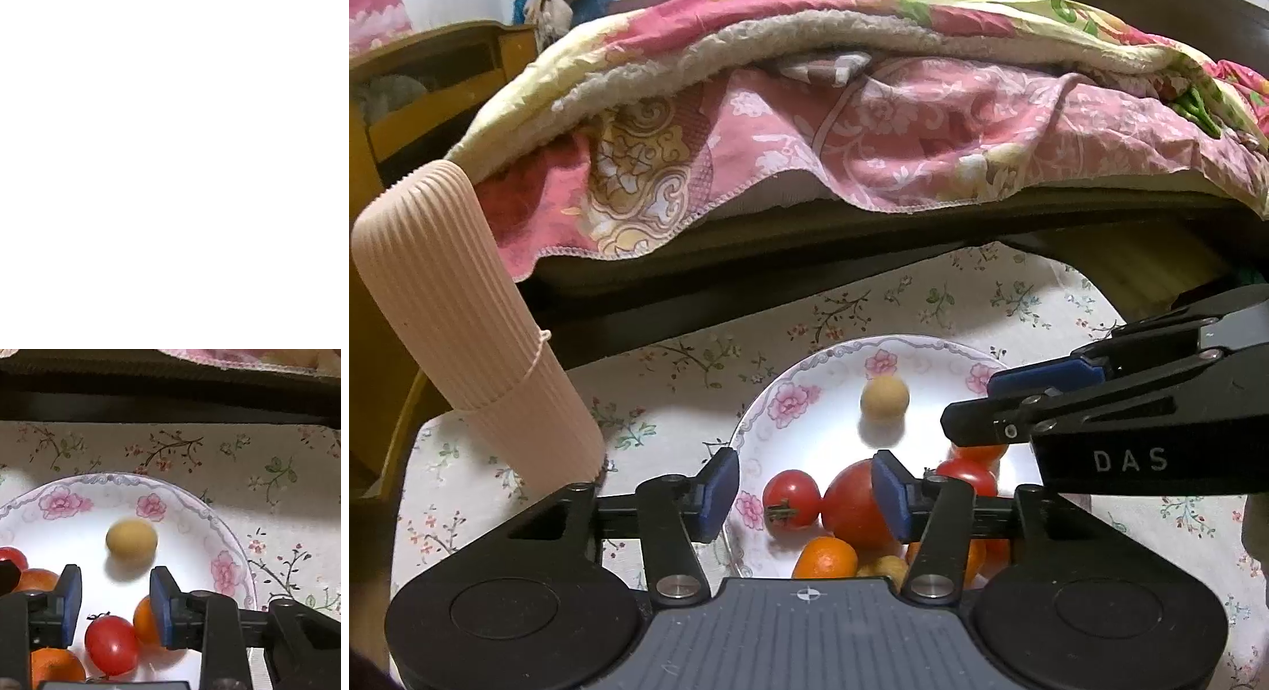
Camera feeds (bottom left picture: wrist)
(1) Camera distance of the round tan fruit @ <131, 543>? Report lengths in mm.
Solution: 205 mm.
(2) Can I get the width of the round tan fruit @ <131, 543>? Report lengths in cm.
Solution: 2.8 cm.
